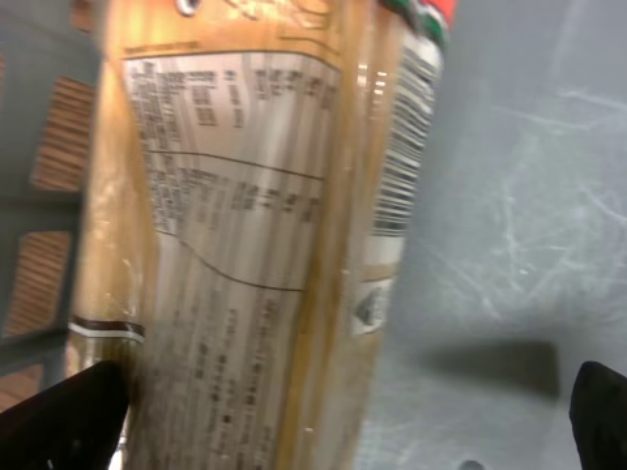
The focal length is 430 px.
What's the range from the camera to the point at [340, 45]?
Estimated at 6.7 cm.
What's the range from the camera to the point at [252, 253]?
Estimated at 7.1 cm.
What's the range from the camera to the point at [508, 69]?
Estimated at 9.9 cm.
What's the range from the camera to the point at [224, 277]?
Estimated at 7.2 cm.
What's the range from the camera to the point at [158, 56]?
Estimated at 7.4 cm.
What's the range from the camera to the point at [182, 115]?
Estimated at 7.3 cm.
